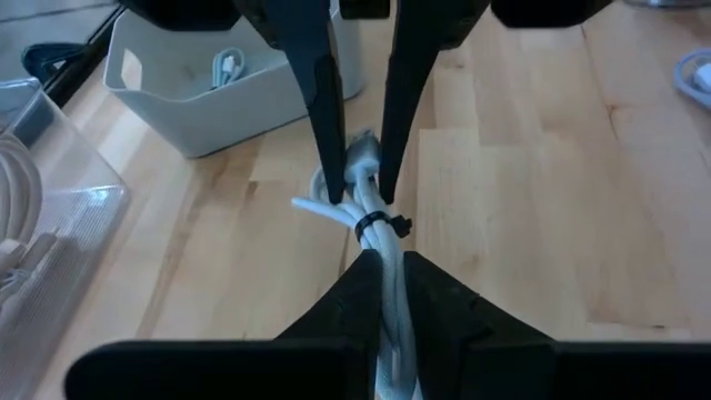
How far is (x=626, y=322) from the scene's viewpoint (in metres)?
0.175

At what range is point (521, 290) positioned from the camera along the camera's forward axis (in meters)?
0.194

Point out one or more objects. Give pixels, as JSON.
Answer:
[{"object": "black tie", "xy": [402, 227]}]

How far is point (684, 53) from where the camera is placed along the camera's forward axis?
267 mm

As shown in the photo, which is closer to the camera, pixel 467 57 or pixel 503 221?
pixel 503 221

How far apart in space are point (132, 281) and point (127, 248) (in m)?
0.032

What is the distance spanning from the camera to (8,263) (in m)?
0.239

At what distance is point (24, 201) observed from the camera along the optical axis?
243mm

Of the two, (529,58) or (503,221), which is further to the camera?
(529,58)

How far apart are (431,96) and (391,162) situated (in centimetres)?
18.9

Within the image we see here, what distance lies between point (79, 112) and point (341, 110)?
40.2 cm

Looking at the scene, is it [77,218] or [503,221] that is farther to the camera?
[77,218]

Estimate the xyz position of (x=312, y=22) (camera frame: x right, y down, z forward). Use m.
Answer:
(-0.015, -0.059, 0.117)

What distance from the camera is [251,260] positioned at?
0.789 ft

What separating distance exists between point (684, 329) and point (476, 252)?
100 mm

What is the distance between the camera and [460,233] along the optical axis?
0.221 m

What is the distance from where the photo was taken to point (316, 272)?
22.5 cm

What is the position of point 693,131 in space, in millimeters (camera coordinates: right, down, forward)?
(215, -46, 228)
